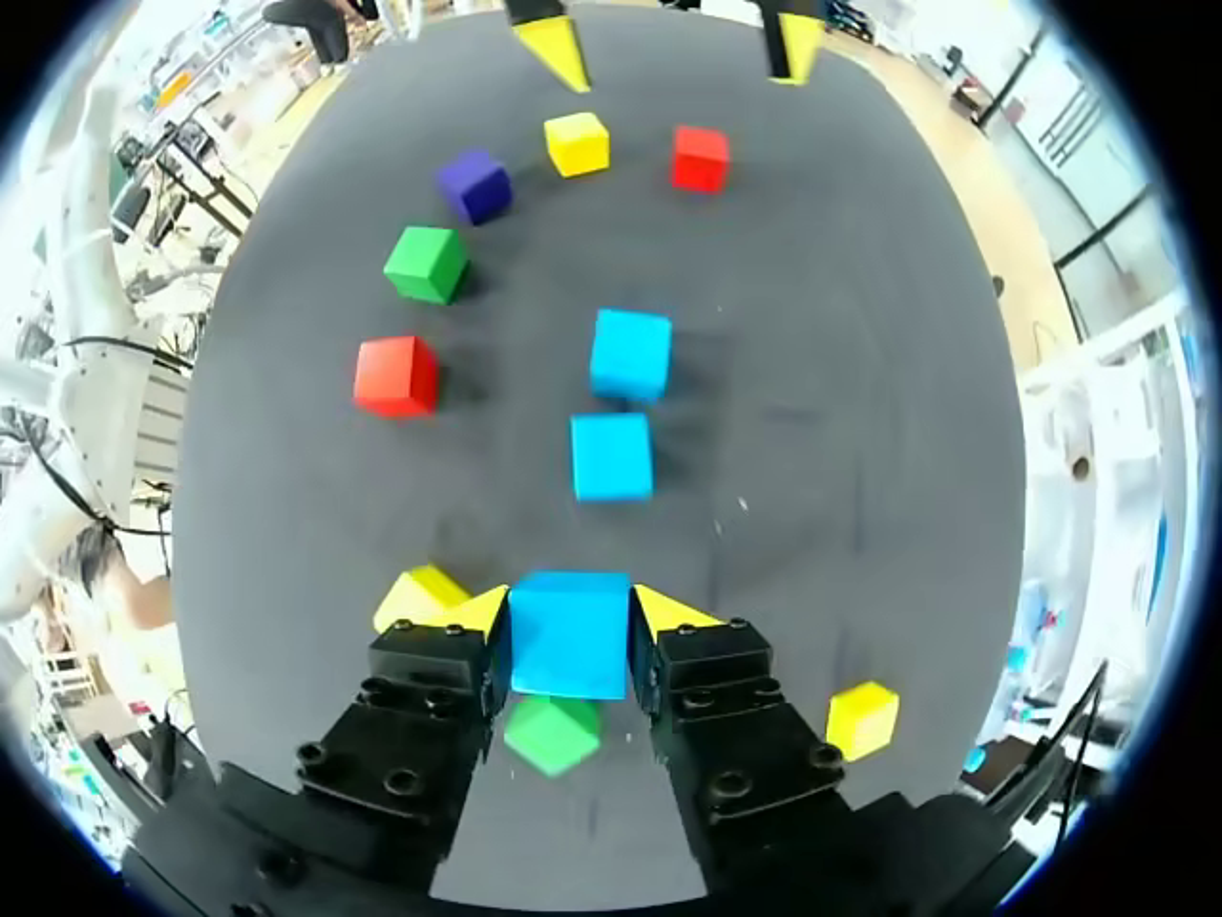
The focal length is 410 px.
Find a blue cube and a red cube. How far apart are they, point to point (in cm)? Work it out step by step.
Blue cube: pixel (631, 362), depth ≈ 16.1 cm
Red cube: pixel (396, 367), depth ≈ 16.4 cm
Difference in the image plane ≈ 10.2 cm
Depth difference = 16.4 - 16.1 = 0.3 cm
Distance = √(difference in the image plane² + depth difference²) = √(10.2² + 0.3²) = 10.2 cm
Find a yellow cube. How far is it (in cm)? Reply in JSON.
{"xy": [579, 142], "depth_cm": 18.5}
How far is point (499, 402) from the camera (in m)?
0.19
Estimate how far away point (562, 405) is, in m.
0.19
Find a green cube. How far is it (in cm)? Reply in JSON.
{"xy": [426, 262], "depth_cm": 17.2}
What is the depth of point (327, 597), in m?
0.18
